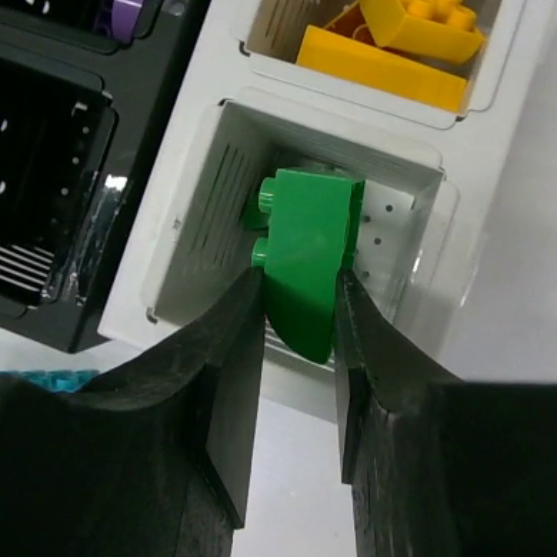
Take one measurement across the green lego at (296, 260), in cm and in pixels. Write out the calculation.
Physical size ≈ 2.4 cm
Endpoints: (252, 253), (344, 268)
Size in pixels = √((344 - 252)² + (268 - 253)²) = 93 px
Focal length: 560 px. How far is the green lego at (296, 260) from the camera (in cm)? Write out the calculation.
Distance from the camera = focal length · physical size / size in pixels = 560 · 2.4 / 93 = 14.5 cm
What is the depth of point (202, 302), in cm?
21.4
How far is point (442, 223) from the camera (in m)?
0.174
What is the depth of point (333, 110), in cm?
17.8
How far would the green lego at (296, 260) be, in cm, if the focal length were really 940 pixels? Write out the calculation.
Distance from the camera = focal length · physical size / size in pixels = 940 · 2.4 / 93 = 24.3 cm
